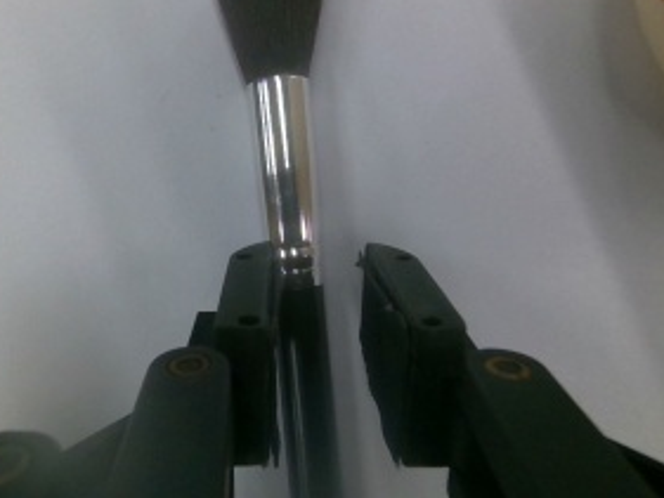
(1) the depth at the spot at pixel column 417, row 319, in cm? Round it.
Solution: 7
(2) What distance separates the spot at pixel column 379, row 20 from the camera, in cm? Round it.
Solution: 12
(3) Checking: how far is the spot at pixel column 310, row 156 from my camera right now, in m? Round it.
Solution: 0.11
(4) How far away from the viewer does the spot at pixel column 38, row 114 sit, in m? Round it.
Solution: 0.13
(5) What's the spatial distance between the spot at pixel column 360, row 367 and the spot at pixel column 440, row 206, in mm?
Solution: 41
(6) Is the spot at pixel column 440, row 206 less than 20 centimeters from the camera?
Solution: yes
